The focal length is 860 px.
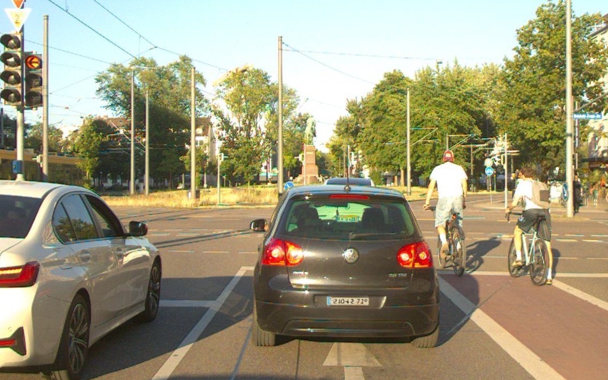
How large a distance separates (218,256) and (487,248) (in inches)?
244

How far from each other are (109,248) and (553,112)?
184 ft

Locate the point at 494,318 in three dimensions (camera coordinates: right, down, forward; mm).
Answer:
(2149, 1381, 9684)

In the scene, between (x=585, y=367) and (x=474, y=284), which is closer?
(x=585, y=367)

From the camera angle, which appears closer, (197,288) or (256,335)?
(256,335)

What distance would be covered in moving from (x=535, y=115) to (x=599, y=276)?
50566mm

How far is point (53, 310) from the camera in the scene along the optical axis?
19.9 feet

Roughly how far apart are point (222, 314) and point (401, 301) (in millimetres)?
3102

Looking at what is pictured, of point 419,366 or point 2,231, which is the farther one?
point 419,366

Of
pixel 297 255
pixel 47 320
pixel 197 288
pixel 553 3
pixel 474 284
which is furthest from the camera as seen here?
pixel 553 3

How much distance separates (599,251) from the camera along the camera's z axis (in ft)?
60.7

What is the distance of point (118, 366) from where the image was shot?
23.7 ft

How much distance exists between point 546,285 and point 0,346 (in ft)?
29.8

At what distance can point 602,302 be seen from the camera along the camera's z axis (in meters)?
11.2

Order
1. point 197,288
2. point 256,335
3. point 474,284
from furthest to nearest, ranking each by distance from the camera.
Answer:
point 474,284 → point 197,288 → point 256,335

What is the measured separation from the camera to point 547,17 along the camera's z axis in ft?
191

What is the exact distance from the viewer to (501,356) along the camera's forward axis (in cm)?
771

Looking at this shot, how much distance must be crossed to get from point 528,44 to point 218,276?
62.6 metres

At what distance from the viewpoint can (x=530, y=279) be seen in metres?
13.6

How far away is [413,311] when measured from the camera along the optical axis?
286 inches

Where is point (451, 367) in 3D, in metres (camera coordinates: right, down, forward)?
(1.24, 1.42, 7.23)

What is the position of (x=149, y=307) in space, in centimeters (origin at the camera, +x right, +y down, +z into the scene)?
(-161, 117, 915)

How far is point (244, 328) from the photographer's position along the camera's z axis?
350 inches
